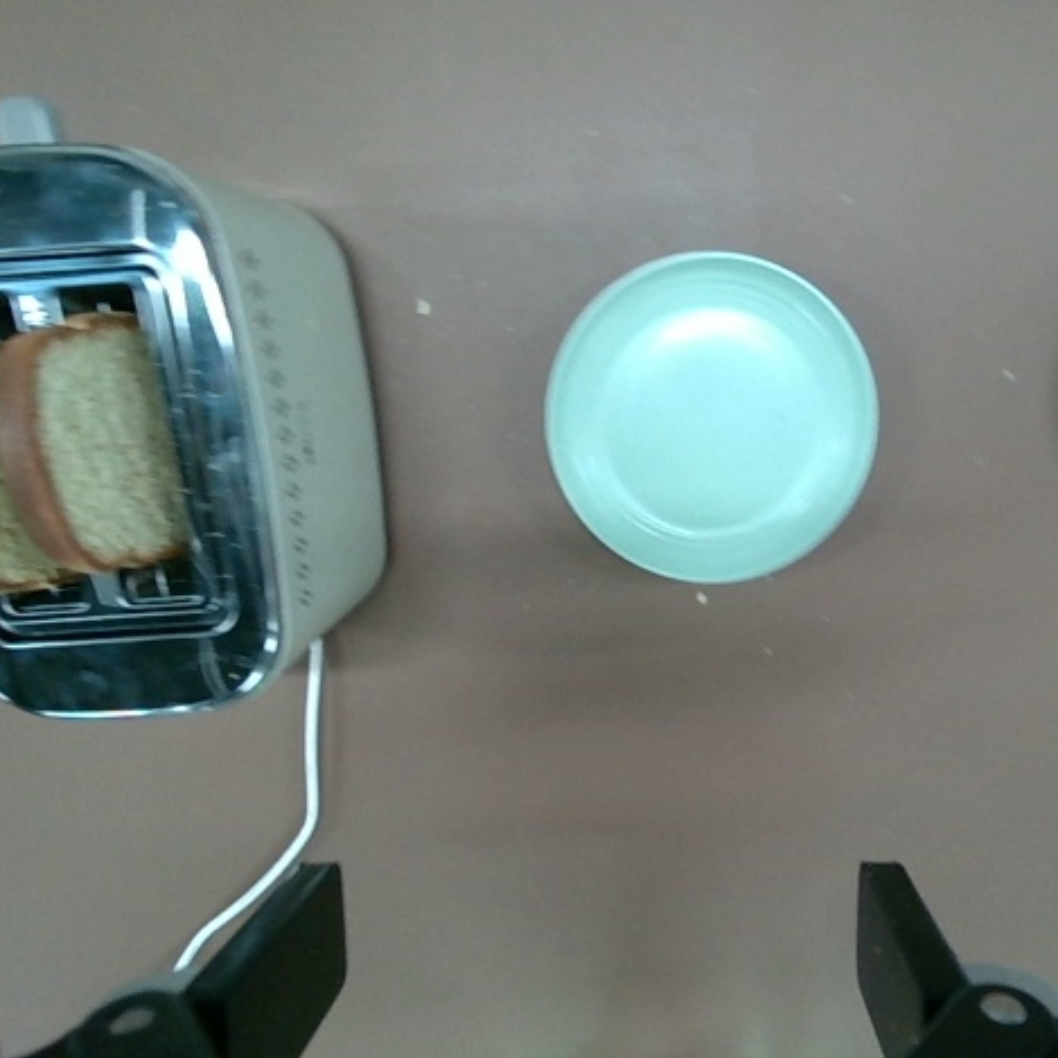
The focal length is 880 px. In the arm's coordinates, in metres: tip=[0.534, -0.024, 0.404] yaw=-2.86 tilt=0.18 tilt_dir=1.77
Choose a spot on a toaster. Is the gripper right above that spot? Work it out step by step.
Toaster: pixel (48, 231)
Where the gripper would land: (651, 480)
Offset right in the picture ≈ -0.237 m
Offset up in the picture ≈ 0.140 m
Picture right, in the arm's axes = (cos(yaw), sin(yaw)) = (cos(-2.86), sin(-2.86)) = (-0.961, -0.278)
Picture up, in the arm's axes = (-sin(yaw), cos(yaw)) = (0.278, -0.961)
Move = offset right × picture right + offset up × picture up = -0.237 × (-0.961, -0.278) + 0.140 × (0.278, -0.961) = (0.267, -0.069) m
Goal = tip + move = (0.534, -0.024) + (0.267, -0.069) = (0.801, -0.093) m
Distance to move = √(0.267² + (-0.069)²) = 0.276 m
Lined up (within 0.02 m)? 0.276 ≥ 0.02, so no
